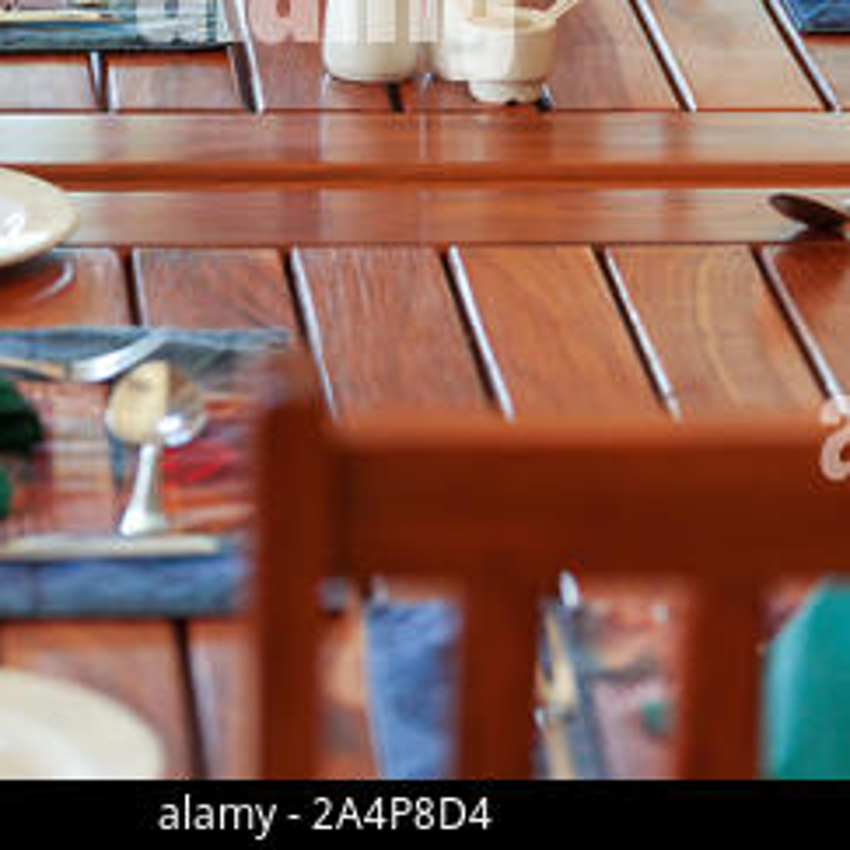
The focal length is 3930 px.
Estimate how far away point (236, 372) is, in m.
2.204
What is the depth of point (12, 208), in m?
2.354
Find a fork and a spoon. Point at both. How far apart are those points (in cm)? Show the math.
Fork: at (75, 369), depth ~ 219.7 cm
Spoon: at (152, 431), depth ~ 213.0 cm
Difference in the image plane ~ 5.4 cm
Depth difference = 219.7 - 213.0 = 6.7 cm
Total distance = sqrt(difference in the image plane**2 + depth difference**2) = sqrt(5.4**2 + 6.7**2) = 8.6 cm
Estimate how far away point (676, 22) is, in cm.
265.7
